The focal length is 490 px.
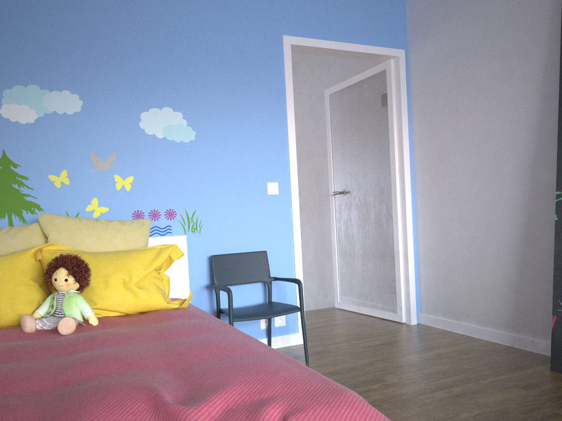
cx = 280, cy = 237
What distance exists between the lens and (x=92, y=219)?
102 inches

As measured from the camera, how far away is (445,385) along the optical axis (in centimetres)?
242

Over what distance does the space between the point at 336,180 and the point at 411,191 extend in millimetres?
910

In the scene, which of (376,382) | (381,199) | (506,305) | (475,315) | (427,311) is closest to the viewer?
(376,382)

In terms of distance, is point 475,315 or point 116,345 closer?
point 116,345

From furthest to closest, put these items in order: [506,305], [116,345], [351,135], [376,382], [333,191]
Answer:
[333,191]
[351,135]
[506,305]
[376,382]
[116,345]

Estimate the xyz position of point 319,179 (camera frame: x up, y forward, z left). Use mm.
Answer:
(612, 5151, -404)

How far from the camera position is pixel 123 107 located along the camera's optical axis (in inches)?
114

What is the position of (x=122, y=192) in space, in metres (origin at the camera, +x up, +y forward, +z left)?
(0.27, 2.89, 0.94)

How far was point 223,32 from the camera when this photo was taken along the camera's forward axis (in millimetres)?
3144

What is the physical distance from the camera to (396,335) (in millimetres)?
3488

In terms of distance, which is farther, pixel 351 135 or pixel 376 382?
pixel 351 135

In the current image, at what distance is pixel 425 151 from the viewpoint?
365 cm

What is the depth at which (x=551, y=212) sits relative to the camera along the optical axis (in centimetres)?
275

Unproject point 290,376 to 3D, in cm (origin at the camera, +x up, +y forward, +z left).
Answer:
(-37, 129, -3)

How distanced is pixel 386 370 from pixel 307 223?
9.58 feet

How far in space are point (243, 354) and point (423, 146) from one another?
2684 mm

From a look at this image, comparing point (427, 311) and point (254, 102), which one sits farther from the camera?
point (427, 311)

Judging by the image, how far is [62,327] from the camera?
6.22 ft

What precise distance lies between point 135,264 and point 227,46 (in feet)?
5.44

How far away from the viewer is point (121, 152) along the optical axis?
2.89 meters

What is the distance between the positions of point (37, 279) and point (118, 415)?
53.0 inches

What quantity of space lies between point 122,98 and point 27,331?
1.54 meters
